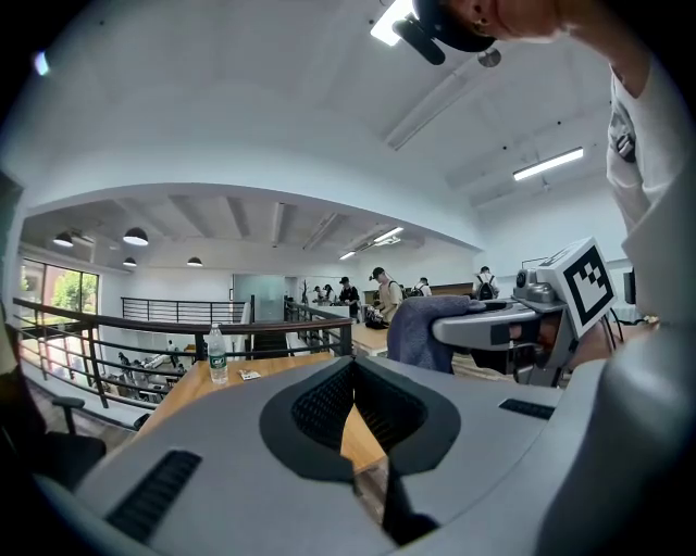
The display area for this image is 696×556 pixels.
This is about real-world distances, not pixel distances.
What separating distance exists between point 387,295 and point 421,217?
4.018ft

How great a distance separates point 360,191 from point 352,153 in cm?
58.5

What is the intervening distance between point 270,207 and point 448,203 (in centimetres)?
411.2

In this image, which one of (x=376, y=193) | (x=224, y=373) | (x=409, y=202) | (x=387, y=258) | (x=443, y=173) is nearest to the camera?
(x=224, y=373)

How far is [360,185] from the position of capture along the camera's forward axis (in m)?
1.719

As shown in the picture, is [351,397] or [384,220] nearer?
[351,397]

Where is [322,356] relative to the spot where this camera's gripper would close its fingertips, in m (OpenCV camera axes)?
(-0.203, 0.550, 1.049)

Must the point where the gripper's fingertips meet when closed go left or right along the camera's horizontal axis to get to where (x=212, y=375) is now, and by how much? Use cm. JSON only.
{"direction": "left", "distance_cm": 70.0}

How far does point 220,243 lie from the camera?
4.813m

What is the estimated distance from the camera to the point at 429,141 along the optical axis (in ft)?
6.316

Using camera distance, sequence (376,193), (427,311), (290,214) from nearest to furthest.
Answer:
(427,311) < (376,193) < (290,214)

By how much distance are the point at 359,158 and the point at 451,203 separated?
6.526 ft

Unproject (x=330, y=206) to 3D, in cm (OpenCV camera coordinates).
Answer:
(-18.7, -72.0, 159.9)

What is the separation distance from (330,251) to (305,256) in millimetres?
917

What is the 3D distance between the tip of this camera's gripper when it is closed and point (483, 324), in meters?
0.114

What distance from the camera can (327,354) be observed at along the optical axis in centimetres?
121.0

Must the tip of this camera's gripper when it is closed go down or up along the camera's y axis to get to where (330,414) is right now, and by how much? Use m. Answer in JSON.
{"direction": "down", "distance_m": 0.022}

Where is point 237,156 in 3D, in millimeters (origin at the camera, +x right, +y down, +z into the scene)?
(-1018, -1108, 1139)

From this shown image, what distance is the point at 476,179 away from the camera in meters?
2.382

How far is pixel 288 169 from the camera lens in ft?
4.461

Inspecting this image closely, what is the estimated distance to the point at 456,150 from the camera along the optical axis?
197.5 cm

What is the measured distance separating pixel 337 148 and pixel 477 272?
3761 mm

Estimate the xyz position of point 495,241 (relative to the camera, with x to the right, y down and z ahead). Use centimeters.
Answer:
(321.9, -77.7, 285.4)

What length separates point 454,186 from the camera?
8.888 feet

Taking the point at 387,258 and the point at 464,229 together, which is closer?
the point at 464,229

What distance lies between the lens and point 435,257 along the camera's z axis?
4300 millimetres

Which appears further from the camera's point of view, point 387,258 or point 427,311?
point 387,258
